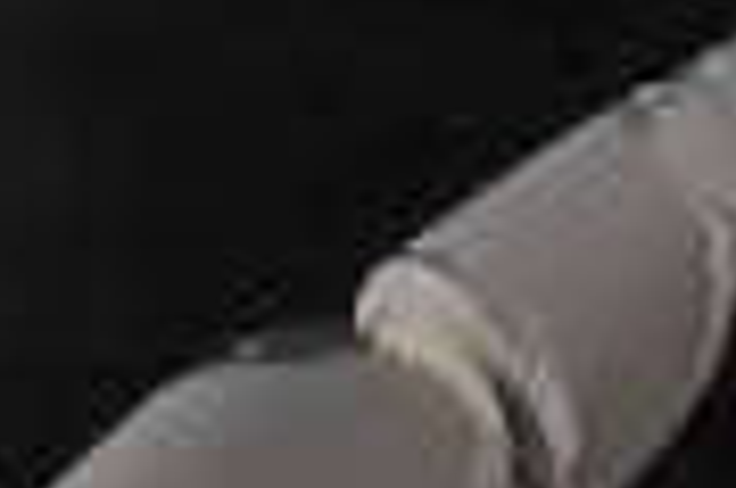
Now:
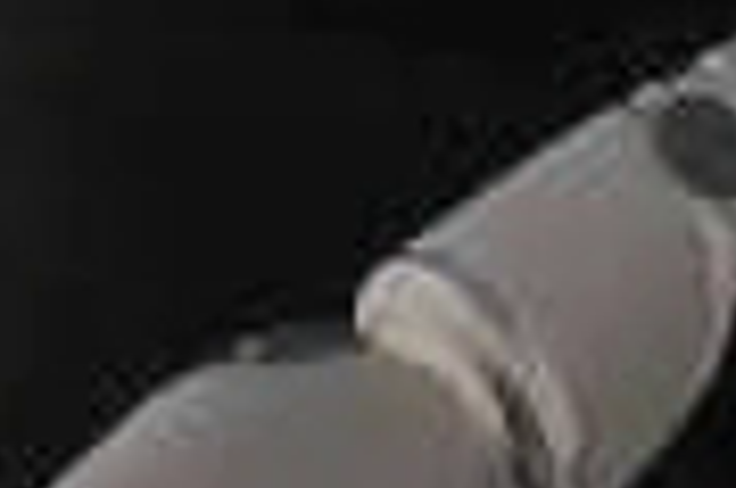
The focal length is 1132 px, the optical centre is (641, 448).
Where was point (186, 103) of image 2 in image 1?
[191, 44]
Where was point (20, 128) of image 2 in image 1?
[26, 59]
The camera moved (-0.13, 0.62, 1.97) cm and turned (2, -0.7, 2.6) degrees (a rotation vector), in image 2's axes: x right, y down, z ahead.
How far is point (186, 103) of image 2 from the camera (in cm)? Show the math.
Same point in image 1: (191, 44)
Lens distortion: too large to triangulate
Estimated depth ≈ 86.4 cm
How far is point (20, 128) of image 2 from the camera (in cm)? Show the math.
Same point in image 1: (26, 59)
Lens distortion: too large to triangulate
Estimated depth ≈ 93.6 cm
